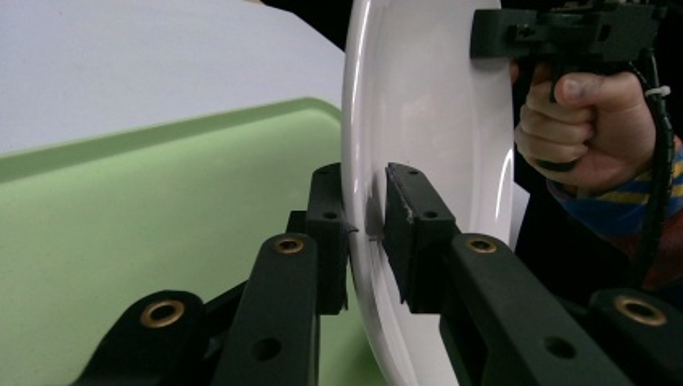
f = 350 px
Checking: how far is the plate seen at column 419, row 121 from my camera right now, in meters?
About 0.170 m
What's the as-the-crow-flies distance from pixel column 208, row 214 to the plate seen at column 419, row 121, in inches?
About 5.4 in
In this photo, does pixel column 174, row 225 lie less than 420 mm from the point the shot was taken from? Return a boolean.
True
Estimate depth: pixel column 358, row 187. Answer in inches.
About 3.6 in
